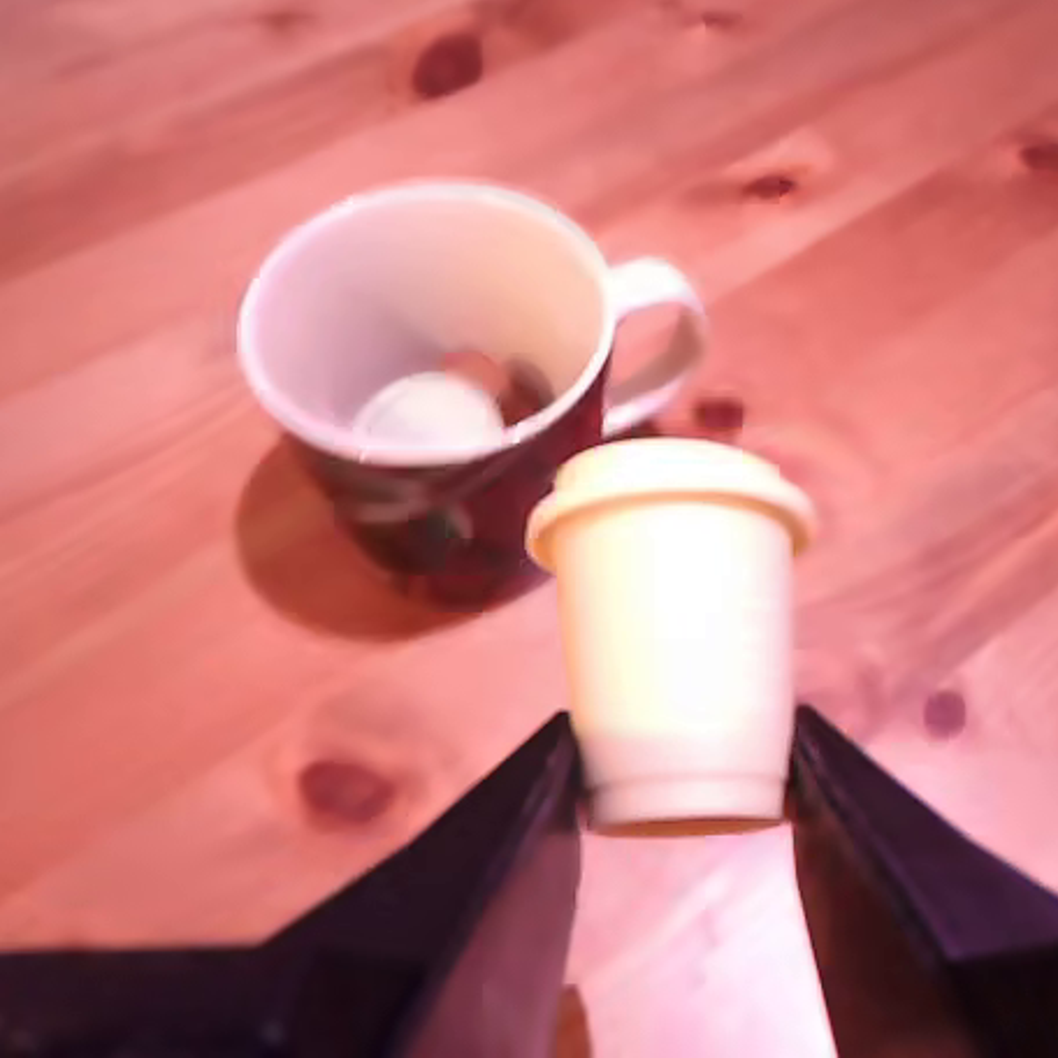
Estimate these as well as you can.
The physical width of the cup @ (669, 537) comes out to 3 cm.
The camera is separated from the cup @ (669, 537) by 12 cm.
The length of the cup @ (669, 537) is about 4 cm.
